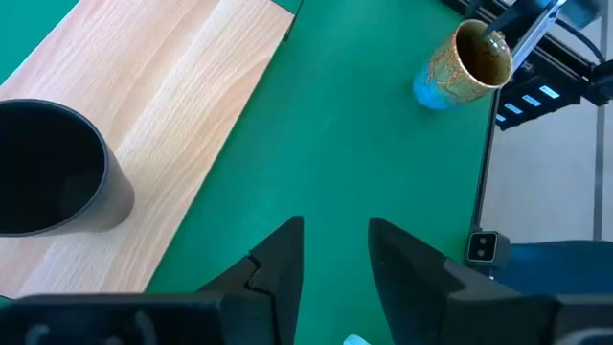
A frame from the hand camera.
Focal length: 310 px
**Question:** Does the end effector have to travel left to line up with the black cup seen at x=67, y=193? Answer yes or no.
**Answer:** Yes

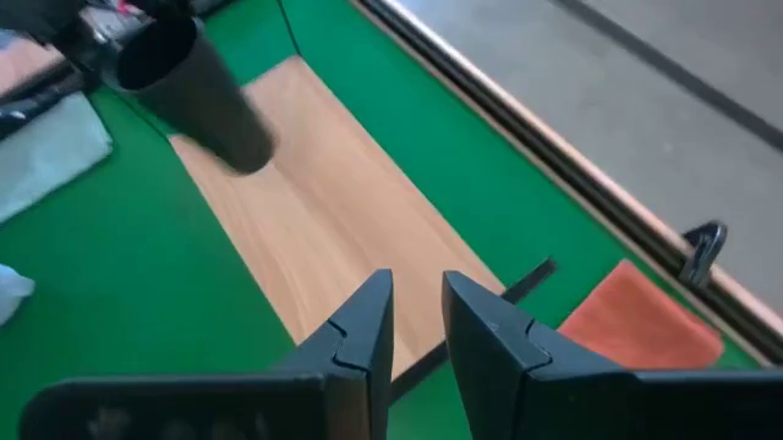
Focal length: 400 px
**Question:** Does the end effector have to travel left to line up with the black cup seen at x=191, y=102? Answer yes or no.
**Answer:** Yes

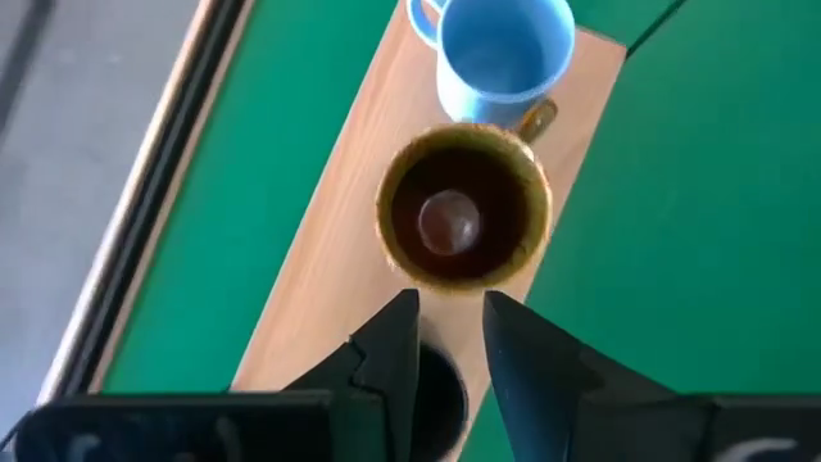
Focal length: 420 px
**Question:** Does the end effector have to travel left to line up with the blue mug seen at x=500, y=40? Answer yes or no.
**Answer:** No

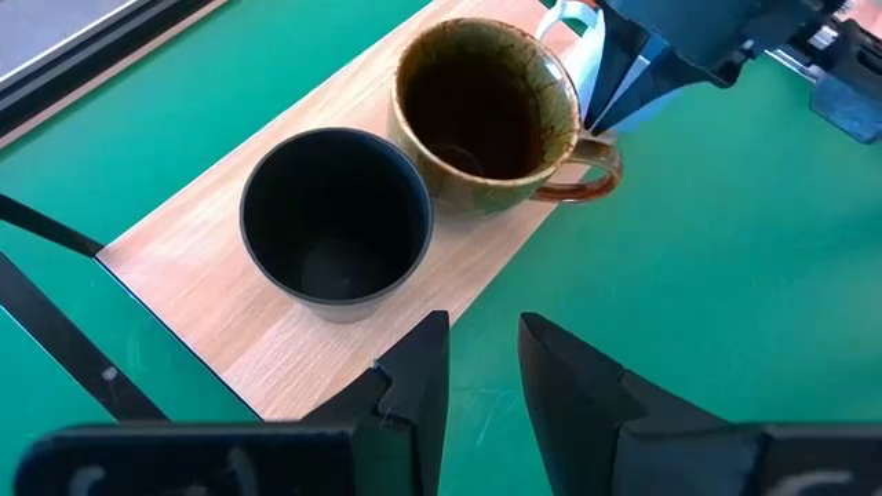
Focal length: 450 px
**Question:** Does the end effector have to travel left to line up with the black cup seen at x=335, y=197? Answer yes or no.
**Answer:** Yes

